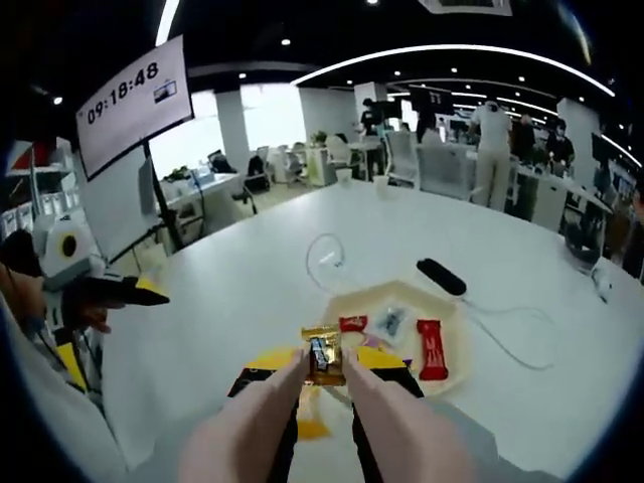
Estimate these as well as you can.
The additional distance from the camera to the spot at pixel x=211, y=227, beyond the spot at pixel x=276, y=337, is 1787 millimetres.
